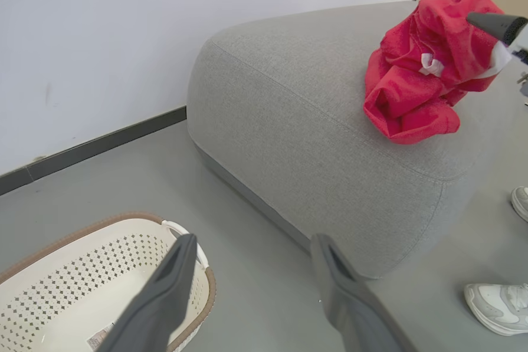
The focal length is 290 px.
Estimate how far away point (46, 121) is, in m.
0.628
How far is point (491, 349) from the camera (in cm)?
57.7
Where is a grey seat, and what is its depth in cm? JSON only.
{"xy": [287, 138], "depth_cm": 48.1}
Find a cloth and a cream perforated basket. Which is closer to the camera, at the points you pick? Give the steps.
Cloth: at (437, 61), depth ≈ 34.9 cm
Cream perforated basket: at (49, 306), depth ≈ 47.0 cm
Compare the depths: 34.9 < 47.0
Answer: cloth
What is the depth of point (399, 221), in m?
0.417
